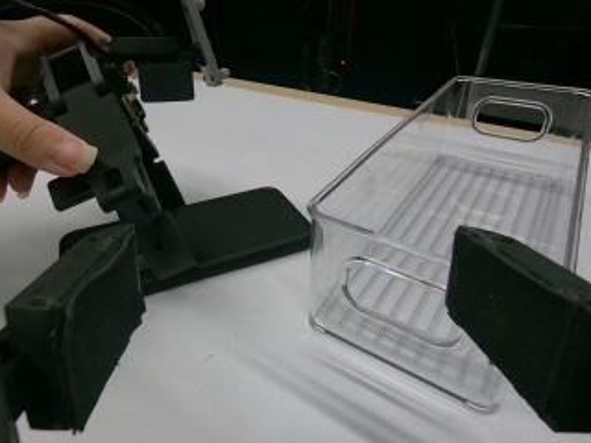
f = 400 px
Q: Estimate the distance from the camera to the phone case near (237, 226). Report lengths in cm.
A: about 27.5 cm
Q: How far off is the surface at (470, 405) from whoever took this picture? Report lengths in cm.
A: about 18.0 cm
Q: From the camera, how far is the surface at (359, 322)? Report lengths in cm.
A: about 20.2 cm
